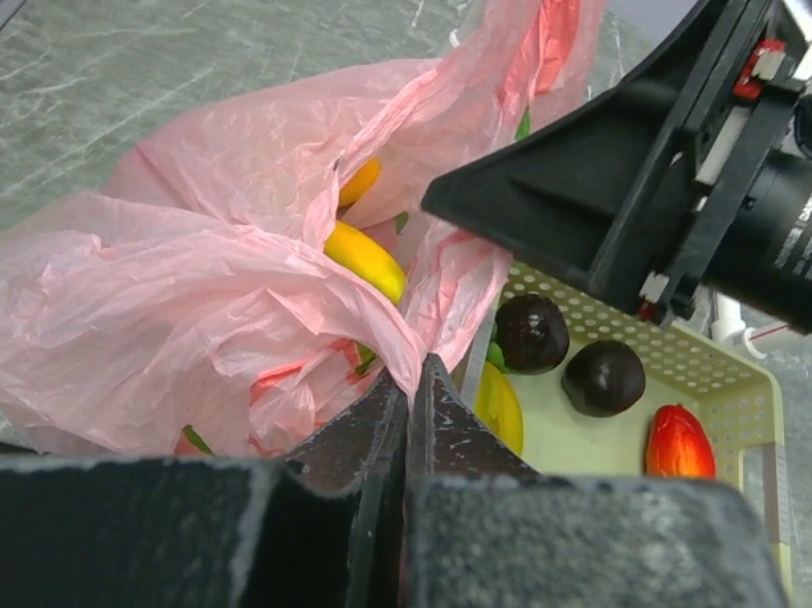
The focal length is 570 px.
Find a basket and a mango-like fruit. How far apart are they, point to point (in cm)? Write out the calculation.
Basket: at (751, 403), depth ≈ 50.8 cm
Mango-like fruit: at (674, 443), depth ≈ 48.1 cm
Offset across the image ≈ 8.5 cm
Depth offset = 50.8 - 48.1 = 2.7 cm
Distance = sqrt(offset across the image^2 + depth offset^2) = sqrt(8.5^2 + 2.7^2) = 8.9 cm
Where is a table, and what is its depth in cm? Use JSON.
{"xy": [147, 65], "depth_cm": 44.4}
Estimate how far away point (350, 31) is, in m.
0.550
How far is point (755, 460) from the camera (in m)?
0.485
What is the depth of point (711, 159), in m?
0.184
